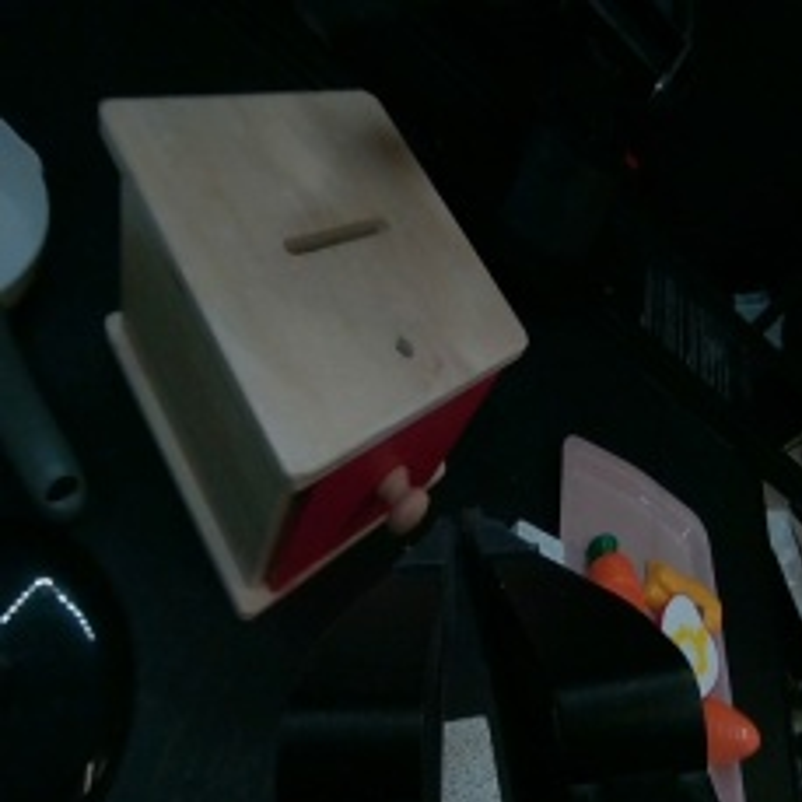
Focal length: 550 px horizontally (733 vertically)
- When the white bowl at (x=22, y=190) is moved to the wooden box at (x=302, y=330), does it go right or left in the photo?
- right
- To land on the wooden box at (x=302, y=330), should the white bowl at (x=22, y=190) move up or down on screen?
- down
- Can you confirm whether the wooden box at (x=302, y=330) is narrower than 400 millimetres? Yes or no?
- yes
